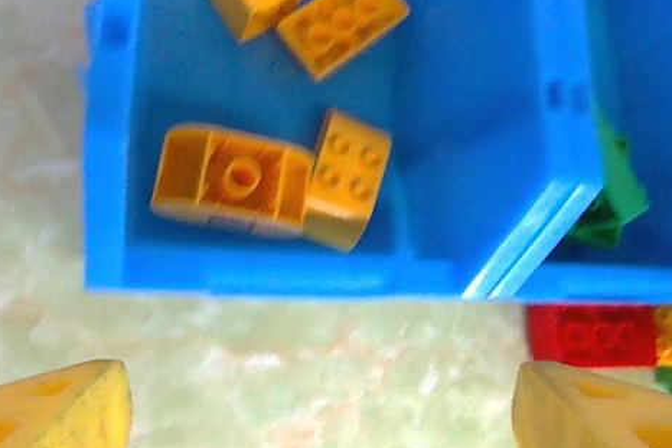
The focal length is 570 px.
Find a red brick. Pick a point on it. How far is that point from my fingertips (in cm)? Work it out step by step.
Where the fingertips would meet: pixel (320, 353), depth ≈ 9.5 cm
Red brick: pixel (593, 334), depth ≈ 28.4 cm
Forward = object depth - fingertip depth = 28.4 - 9.5 = 18.9 cm
Right of the fingertips ≈ 14.0 cm
Down from the fingertips ≈ 5.0 cm
Distance = √(forward² + right² + down²) = √(18.9² + 14.0² + 5.0²) = 24.0 cm
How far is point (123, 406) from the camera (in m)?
0.09
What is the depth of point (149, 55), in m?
0.26
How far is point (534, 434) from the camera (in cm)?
8.8
